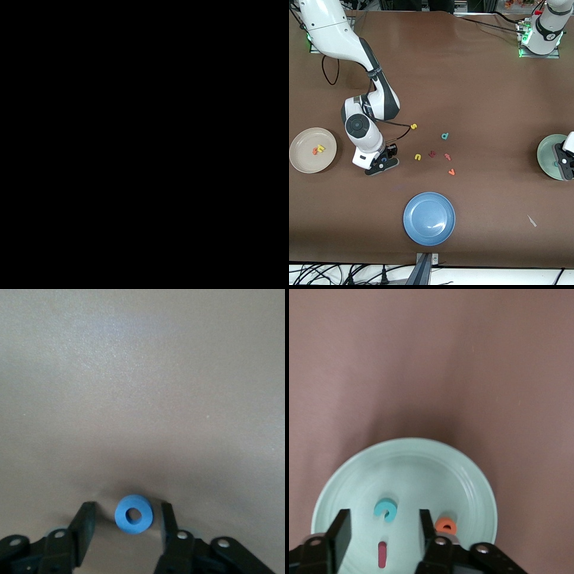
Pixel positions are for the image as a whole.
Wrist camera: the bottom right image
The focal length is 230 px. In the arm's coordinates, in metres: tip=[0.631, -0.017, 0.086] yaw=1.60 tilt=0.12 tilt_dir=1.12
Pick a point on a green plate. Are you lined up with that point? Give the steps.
Green plate: pixel (468, 472)
Going straight down, the gripper lands at: (380, 480)
Gap right in the image ≈ 0.095 m
Gap up in the image ≈ 0.006 m
Image right, in the arm's axes = (cos(yaw), sin(yaw)) = (cos(1.60), sin(1.60)) = (-0.029, 1.000)
Image up, in the arm's axes = (-sin(yaw), cos(yaw)) = (-1.000, -0.029)
Move = gap right · image right + gap up · image up = 0.095 · (-0.029, 1.000) + 0.006 · (-1.000, -0.029) = (-0.009, 0.095) m
Target = tip + move = (0.631, -0.017) + (-0.009, 0.095) = (0.622, 0.078) m
Distance to move = √((-0.009)² + 0.095²) = 0.095 m
Lined up (within 0.02 m)? 0.095 ≥ 0.02, so no
